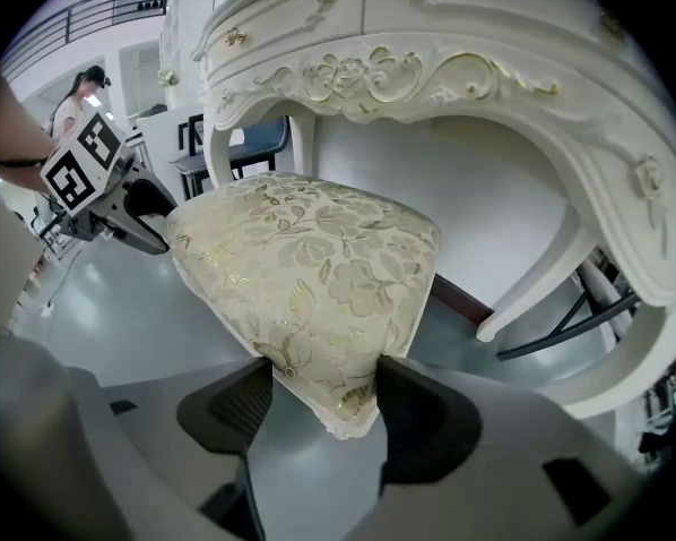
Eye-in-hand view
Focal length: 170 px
<question>Depth of the point at (478, 189) from the viewer? Round it.</question>
<answer>~38 centimeters</answer>
<question>Say the depth of the point at (407, 294). Round it.</question>
<answer>~11 centimeters</answer>
<question>please estimate depth for the point at (328, 319)
Round it.</question>
<answer>~9 centimeters</answer>
<question>Which is farther away in this picture, the point at (213, 326) or the point at (471, 175)?</question>
<answer>the point at (213, 326)</answer>
<question>Which one is more in the foreground, the point at (328, 205) or the point at (301, 321)?</question>
<answer>the point at (301, 321)</answer>
